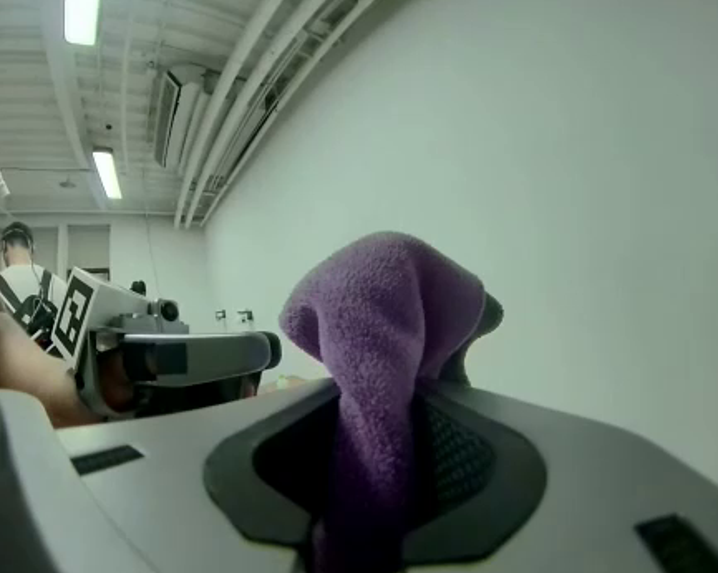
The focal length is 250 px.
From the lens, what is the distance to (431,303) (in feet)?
0.336

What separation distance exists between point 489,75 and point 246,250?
83.79 inches

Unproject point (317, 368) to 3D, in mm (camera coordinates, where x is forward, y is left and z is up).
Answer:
(1409, 236, -468)

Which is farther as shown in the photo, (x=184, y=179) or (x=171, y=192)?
(x=171, y=192)

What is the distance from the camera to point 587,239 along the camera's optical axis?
0.470 meters

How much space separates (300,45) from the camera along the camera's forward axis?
3.258ft

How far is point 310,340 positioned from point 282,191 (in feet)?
5.407

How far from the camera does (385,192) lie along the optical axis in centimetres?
93.6

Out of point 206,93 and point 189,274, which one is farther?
point 189,274

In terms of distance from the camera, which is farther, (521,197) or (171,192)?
(171,192)

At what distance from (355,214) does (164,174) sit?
2775mm

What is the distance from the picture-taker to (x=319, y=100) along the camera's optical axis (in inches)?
46.37

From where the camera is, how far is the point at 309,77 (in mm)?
1225

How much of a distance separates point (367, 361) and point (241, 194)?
2.465 metres

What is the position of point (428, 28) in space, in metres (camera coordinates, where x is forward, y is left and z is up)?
(0.658, -0.260, 0.998)

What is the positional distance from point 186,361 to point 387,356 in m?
0.119

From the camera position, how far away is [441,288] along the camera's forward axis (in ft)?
0.337

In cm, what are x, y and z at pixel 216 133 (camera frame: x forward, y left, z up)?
(163.7, 115.8, 118.3)

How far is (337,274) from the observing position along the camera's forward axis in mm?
100

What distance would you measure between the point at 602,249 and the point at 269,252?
1.798 metres

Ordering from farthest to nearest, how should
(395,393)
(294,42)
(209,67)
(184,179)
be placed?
1. (184,179)
2. (209,67)
3. (294,42)
4. (395,393)

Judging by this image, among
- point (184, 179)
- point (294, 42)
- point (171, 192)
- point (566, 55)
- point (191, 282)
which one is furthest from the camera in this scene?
point (191, 282)

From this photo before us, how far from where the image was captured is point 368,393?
3.24 inches
